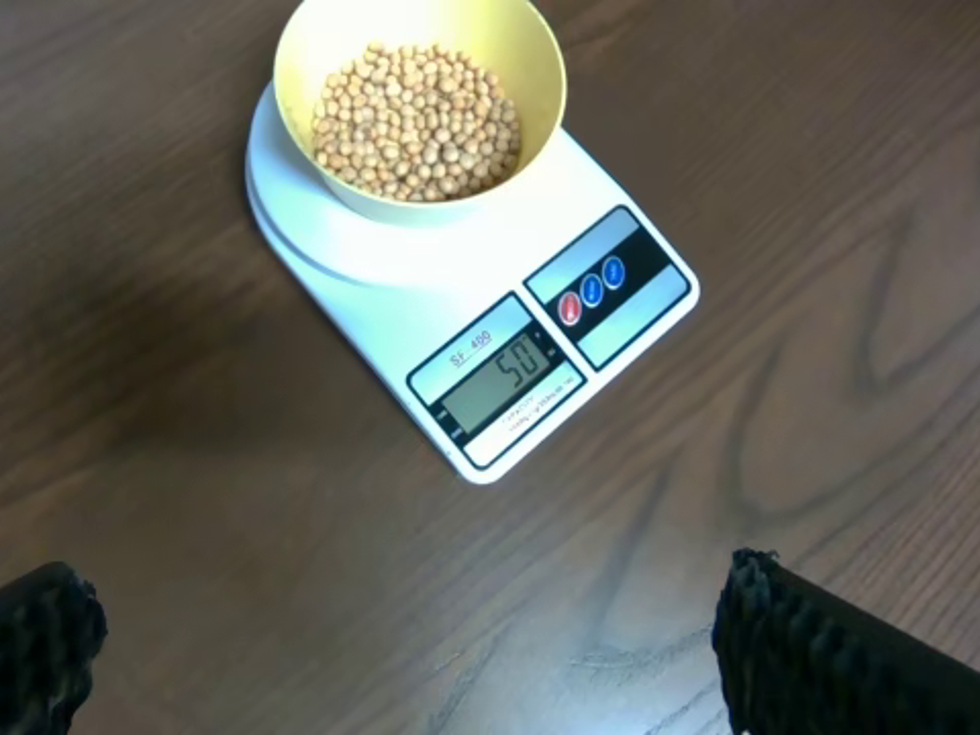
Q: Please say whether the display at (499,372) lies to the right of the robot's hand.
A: Yes
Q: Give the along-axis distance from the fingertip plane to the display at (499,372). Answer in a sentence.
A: The display at (499,372) lies ahead of the gripper tips, along the gripper axis, by 0.203 m.
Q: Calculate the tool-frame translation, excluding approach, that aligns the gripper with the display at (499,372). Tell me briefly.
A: Shift 0.040 m to the right and 0.064 m down.
